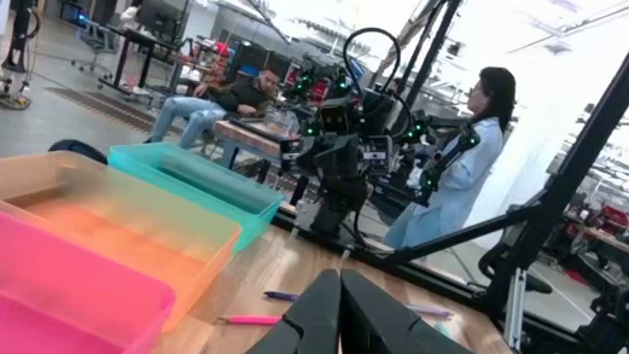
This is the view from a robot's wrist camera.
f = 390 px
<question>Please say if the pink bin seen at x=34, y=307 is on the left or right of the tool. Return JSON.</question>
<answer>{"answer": "left"}</answer>
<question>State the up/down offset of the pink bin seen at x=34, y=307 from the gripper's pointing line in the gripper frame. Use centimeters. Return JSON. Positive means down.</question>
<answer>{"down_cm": 12.6}</answer>
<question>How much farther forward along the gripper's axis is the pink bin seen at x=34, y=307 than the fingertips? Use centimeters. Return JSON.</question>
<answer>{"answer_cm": 18.8}</answer>
